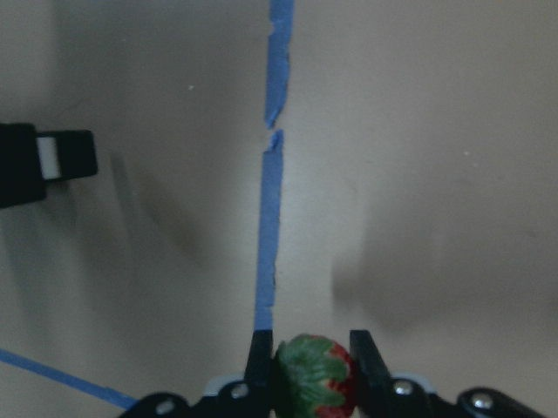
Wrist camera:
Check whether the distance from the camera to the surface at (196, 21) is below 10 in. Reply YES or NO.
YES
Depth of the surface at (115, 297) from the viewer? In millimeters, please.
230 mm
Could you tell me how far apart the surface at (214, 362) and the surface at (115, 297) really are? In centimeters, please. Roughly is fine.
7 cm
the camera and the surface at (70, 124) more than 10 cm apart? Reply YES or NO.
YES
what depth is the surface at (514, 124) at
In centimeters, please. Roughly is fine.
14 cm
